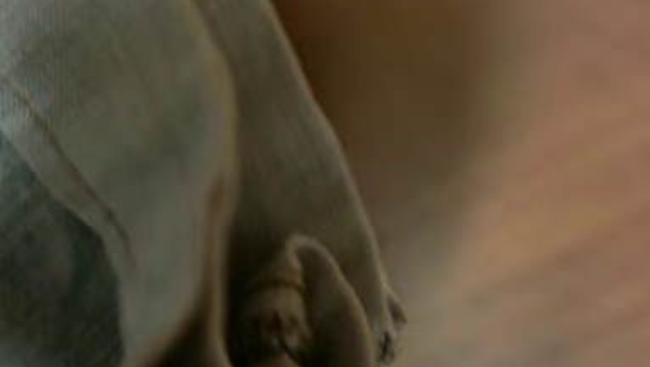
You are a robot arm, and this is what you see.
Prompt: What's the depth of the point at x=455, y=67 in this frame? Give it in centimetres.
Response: 8.7

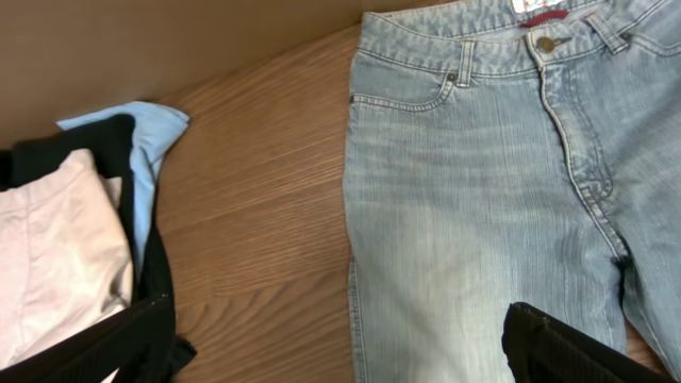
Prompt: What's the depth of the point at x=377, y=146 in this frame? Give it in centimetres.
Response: 37.0

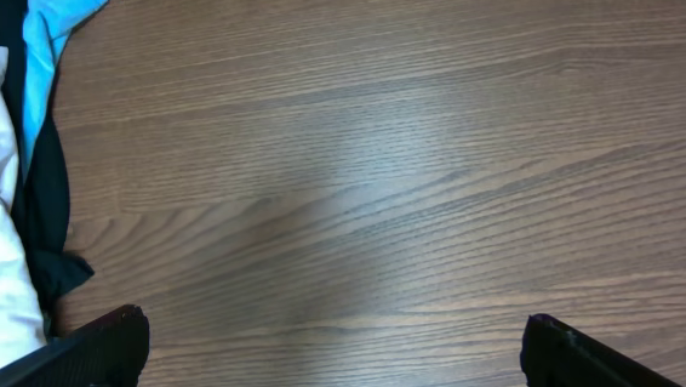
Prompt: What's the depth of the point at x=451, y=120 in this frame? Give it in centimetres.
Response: 37.5

